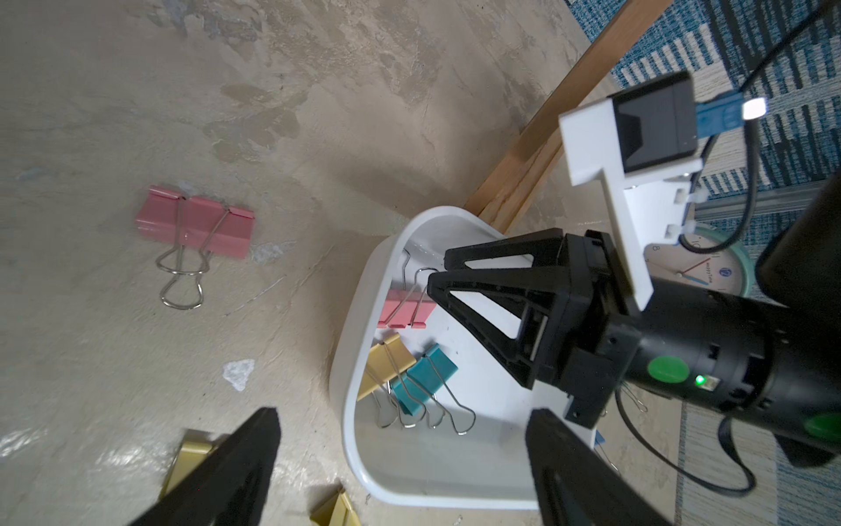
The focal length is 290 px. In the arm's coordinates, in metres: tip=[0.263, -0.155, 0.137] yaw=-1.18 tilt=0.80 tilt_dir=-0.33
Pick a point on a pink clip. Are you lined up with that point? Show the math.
Pink clip: at (196, 227)
Spot straight below the gripper: (304, 354)
Gap right in the image ≈ -0.062 m
Gap up in the image ≈ 0.071 m
Image right, in the arm's axes = (cos(yaw), sin(yaw)) = (cos(-1.18), sin(-1.18)) = (0.381, -0.925)
Image up, in the arm's axes = (-sin(yaw), cos(yaw)) = (0.925, 0.381)
Move = gap right * image right + gap up * image up = -0.062 * (0.381, -0.925) + 0.071 * (0.925, 0.381) = (0.042, 0.084) m
New position = tip + move = (0.263, -0.155) + (0.042, 0.084) = (0.305, -0.071) m
Length of the move = sqrt(0.042^2 + 0.084^2) = 0.094 m
Lined up (within 0.02 m)? 0.094 >= 0.02, so no
